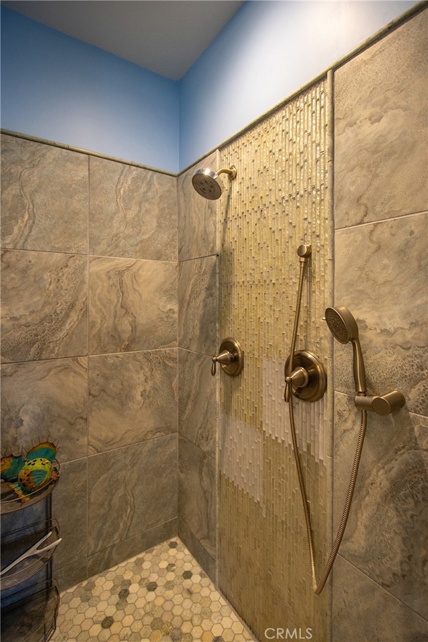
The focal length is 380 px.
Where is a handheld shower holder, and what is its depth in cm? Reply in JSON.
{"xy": [381, 402], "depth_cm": 79.7}
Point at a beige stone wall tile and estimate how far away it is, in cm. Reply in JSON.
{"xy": [132, 212], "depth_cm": 153.9}
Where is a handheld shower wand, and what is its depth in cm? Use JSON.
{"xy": [350, 334], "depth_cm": 87.5}
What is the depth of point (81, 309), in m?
1.431
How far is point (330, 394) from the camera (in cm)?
97.2
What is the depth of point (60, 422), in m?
1.395
